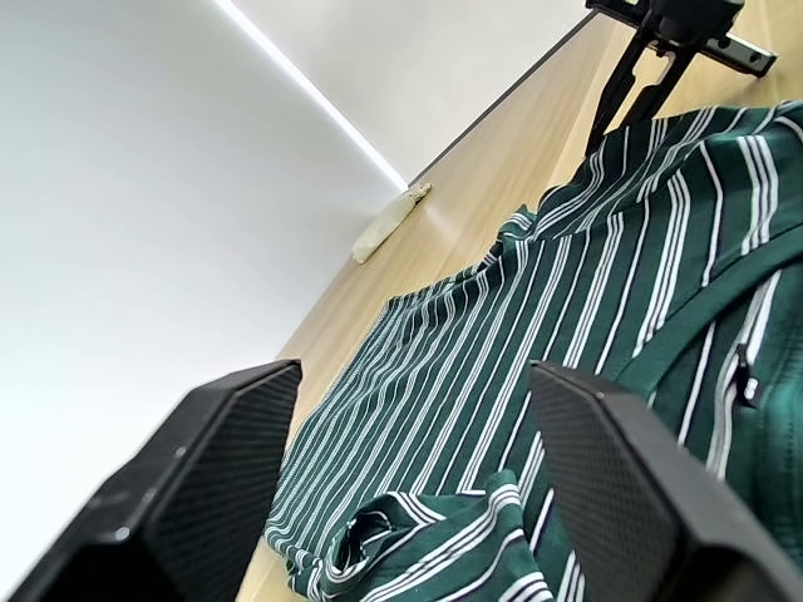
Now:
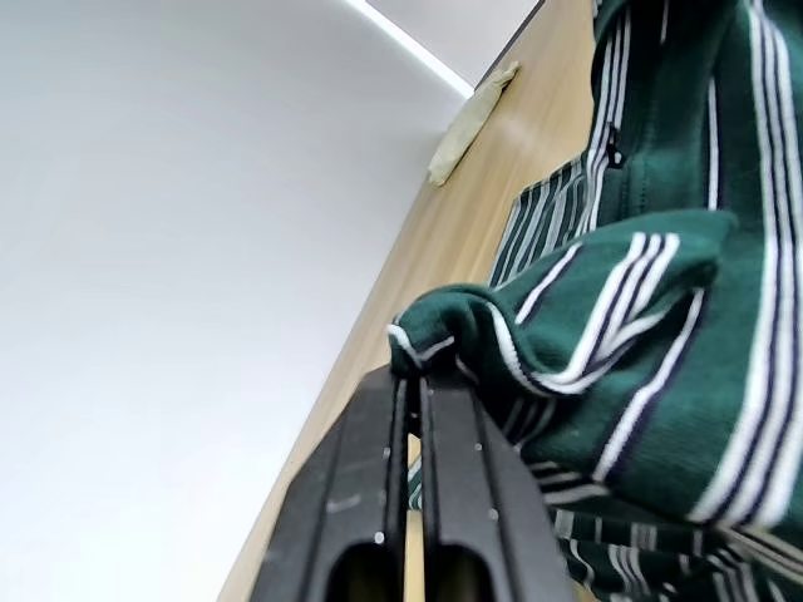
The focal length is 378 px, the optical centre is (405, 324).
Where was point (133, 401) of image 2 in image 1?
[5, 413]
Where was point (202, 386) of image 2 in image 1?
[78, 407]
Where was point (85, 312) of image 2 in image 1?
out of view
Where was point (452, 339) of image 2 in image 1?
moved
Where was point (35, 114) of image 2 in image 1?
out of view
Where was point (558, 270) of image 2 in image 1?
moved
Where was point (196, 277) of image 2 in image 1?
[94, 303]
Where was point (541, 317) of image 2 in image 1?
moved
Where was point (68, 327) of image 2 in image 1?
out of view
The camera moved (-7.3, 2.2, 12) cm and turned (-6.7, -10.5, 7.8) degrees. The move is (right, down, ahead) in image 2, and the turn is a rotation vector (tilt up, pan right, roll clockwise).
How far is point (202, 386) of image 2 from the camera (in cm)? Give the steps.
Match in image 1: (78, 407)
Lens distortion: small
Without the rotation = (78, 407) rotated by (6.7, 10.5, -7.8) degrees = (198, 387)
Shift in x = 198 − 202 = -4 px, too small to triangulate
Depth ≈ 54.9 cm
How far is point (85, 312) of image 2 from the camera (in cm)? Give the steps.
Match in image 1: out of view, so can't triangulate
Depth ≈ 50.1 cm
